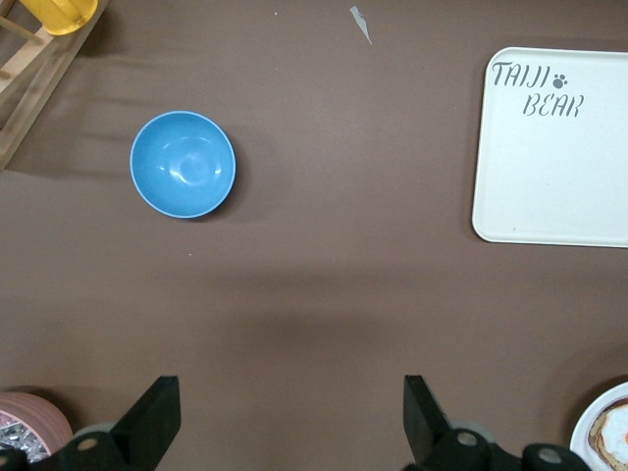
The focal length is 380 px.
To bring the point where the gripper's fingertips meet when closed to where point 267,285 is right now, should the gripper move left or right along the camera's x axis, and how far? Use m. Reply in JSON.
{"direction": "left", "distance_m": 0.063}

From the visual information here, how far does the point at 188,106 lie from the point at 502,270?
1.665 ft

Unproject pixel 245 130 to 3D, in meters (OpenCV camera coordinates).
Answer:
(-0.100, -0.152, 0.530)

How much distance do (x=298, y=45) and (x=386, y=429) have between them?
580 millimetres

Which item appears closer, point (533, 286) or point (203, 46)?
point (203, 46)

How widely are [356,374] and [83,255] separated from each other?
44.0 centimetres

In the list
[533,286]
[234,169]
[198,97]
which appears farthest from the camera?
[533,286]

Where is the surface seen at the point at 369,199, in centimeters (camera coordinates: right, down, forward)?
(7.4, -5.7, 54.3)

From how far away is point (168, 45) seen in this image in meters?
0.514

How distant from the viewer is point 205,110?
525mm

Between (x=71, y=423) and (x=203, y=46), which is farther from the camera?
(x=71, y=423)

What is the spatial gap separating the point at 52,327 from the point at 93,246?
0.465 ft

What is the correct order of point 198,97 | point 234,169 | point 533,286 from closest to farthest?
point 234,169, point 198,97, point 533,286

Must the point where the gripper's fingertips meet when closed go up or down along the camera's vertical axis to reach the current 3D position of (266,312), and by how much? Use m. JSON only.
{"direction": "down", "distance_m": 0.045}

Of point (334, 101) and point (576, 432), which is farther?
point (576, 432)

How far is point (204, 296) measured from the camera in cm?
55.9

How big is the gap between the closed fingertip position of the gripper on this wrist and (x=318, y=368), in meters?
0.431

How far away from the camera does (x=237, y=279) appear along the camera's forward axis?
21.91 inches

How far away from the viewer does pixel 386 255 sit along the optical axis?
55.3 centimetres

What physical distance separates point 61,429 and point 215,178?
418mm

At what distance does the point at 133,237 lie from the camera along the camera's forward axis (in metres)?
0.548

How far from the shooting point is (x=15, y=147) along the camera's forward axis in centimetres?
52.3

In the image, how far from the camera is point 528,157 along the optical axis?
0.537m

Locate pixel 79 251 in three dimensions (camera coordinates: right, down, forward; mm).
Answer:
(-346, 17, 550)

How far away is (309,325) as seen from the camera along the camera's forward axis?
0.566 m

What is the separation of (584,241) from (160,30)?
670mm

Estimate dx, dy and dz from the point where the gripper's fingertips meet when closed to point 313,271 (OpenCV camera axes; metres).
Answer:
(0.005, -0.017, 0.391)
